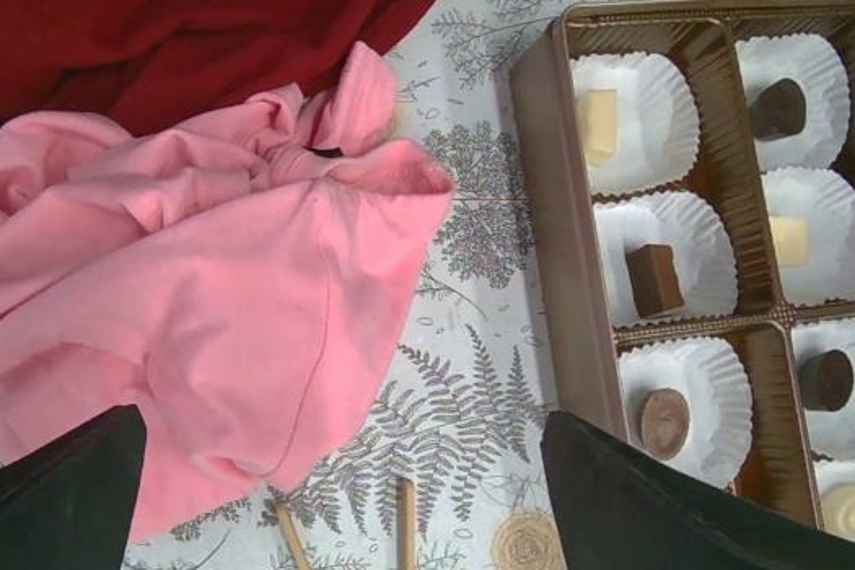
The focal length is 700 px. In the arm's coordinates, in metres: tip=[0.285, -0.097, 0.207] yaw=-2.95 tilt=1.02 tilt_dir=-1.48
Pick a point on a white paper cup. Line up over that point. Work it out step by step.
White paper cup: at (653, 160)
Where the gripper would land: (295, 427)
Offset right in the picture ≈ 0.193 m
Offset up in the picture ≈ 0.143 m
Picture right, in the arm's axes = (cos(yaw), sin(yaw)) = (cos(-2.95), sin(-2.95)) = (-0.982, -0.190)
Picture up, in the arm's axes = (-sin(yaw), cos(yaw)) = (0.190, -0.982)
Move = offset right · picture right + offset up · picture up = 0.193 · (-0.982, -0.190) + 0.143 · (0.190, -0.982) = (-0.162, -0.177) m
New position = tip + move = (0.285, -0.097) + (-0.162, -0.177) = (0.123, -0.274) m
Distance to move = √((-0.162)² + (-0.177)²) = 0.240 m
Lined up already (within 0.02 m)? 0.240 ≥ 0.02, so no
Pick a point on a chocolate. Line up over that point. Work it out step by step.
Chocolate: at (777, 108)
Where the gripper would land: (295, 427)
Offset right in the picture ≈ 0.269 m
Offset up in the picture ≈ 0.177 m
Picture right, in the arm's axes = (cos(yaw), sin(yaw)) = (cos(-2.95), sin(-2.95)) = (-0.982, -0.190)
Picture up, in the arm's axes = (-sin(yaw), cos(yaw)) = (0.190, -0.982)
Move = offset right · picture right + offset up · picture up = 0.269 · (-0.982, -0.190) + 0.177 · (0.190, -0.982) = (-0.231, -0.225) m
New position = tip + move = (0.285, -0.097) + (-0.231, -0.225) = (0.054, -0.322) m
Distance to move = √((-0.231)² + (-0.225)²) = 0.322 m
Lined up already (within 0.02 m)? 0.322 ≥ 0.02, so no
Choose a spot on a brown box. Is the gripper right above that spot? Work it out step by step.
Brown box: at (686, 30)
Where the gripper would land: (295, 427)
Offset right in the picture ≈ 0.201 m
Offset up in the picture ≈ 0.205 m
Picture right, in the arm's axes = (cos(yaw), sin(yaw)) = (cos(-2.95), sin(-2.95)) = (-0.982, -0.190)
Picture up, in the arm's axes = (-sin(yaw), cos(yaw)) = (0.190, -0.982)
Move = offset right · picture right + offset up · picture up = 0.201 · (-0.982, -0.190) + 0.205 · (0.190, -0.982) = (-0.158, -0.239) m
New position = tip + move = (0.285, -0.097) + (-0.158, -0.239) = (0.127, -0.336) m
Distance to move = √((-0.158)² + (-0.239)²) = 0.287 m
Lined up (within 0.02 m)? 0.287 ≥ 0.02, so no
